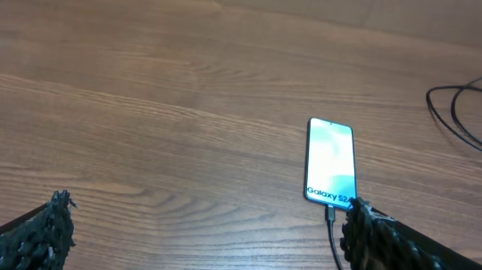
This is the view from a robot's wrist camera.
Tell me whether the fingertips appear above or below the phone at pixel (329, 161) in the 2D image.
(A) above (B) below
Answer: B
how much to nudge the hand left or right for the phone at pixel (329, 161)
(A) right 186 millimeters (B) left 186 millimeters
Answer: A
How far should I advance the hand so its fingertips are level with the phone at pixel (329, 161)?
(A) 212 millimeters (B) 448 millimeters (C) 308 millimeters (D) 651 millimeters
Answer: C
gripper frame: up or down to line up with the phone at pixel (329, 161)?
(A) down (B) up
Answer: A
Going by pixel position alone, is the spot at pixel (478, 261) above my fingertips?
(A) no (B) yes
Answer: A
